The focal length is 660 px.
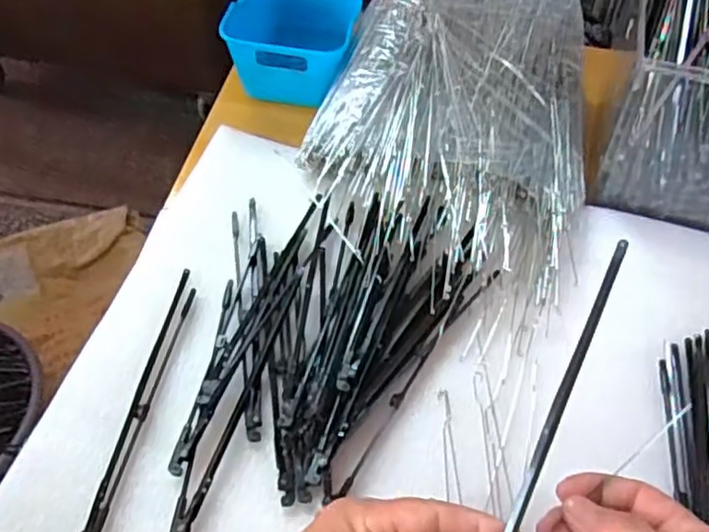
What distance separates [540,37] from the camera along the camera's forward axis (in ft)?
1.816

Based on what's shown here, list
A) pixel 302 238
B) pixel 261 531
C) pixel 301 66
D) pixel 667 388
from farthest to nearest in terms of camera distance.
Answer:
pixel 301 66 → pixel 302 238 → pixel 667 388 → pixel 261 531

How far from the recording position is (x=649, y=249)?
486mm

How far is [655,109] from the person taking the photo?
0.461 m

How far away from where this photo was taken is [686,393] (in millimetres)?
413

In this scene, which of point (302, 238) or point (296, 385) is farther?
point (302, 238)

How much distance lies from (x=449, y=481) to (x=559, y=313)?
0.145 meters

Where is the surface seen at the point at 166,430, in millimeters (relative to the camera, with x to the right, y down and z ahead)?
(-110, 96, 382)

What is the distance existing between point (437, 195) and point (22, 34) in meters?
1.136

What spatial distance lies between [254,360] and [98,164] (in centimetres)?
99.1

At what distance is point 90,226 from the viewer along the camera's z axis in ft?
3.517

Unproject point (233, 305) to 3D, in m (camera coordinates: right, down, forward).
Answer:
(-0.080, 0.026, 0.436)

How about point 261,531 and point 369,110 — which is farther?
point 369,110

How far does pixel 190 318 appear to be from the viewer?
430 millimetres

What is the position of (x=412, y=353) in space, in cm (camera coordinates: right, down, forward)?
(3.6, 5.5, 41.8)

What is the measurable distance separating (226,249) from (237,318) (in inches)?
2.38

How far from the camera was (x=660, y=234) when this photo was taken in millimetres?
496

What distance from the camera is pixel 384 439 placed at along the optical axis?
1.277 feet

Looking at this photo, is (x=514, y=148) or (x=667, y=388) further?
(x=514, y=148)

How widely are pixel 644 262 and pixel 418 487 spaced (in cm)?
23.8

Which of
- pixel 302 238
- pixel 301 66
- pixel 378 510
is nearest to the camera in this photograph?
pixel 378 510

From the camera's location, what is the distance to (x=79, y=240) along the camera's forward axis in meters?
1.070

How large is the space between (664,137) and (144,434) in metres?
0.399
